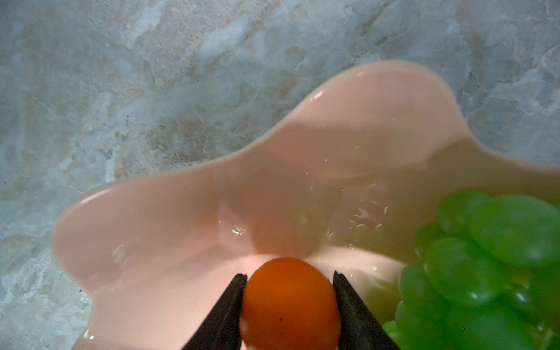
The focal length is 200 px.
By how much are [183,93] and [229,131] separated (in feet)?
0.12

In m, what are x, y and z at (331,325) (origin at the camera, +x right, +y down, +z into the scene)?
(0.017, 0.058, 0.079)

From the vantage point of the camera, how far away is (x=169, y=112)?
0.406 ft

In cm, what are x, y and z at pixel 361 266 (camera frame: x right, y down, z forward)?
(4.3, 5.1, 11.4)

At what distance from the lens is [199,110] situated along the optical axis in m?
0.12

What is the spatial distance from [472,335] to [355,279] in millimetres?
61

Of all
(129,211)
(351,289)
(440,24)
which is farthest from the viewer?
(440,24)

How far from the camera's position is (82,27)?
0.12 meters

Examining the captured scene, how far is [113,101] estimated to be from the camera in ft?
0.41

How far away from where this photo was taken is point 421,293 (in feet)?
0.25

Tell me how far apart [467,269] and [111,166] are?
0.19 metres

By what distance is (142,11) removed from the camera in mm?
119

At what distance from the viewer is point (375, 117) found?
0.211ft

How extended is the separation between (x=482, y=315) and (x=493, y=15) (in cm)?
14.1

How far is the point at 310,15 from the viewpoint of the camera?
0.11m

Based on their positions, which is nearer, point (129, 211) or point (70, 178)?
point (129, 211)

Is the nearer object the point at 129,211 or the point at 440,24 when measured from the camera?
the point at 129,211

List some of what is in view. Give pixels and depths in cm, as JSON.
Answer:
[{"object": "tangerine", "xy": [289, 305], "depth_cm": 7.8}]
